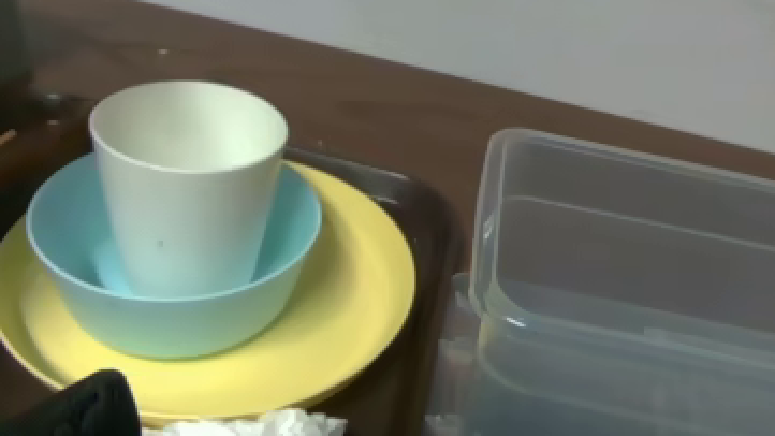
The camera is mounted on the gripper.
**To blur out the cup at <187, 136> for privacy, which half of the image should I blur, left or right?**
left

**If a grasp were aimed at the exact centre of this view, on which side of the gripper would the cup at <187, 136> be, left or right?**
left

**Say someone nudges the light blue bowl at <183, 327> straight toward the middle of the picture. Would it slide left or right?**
right

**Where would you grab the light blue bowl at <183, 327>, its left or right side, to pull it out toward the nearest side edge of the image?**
left

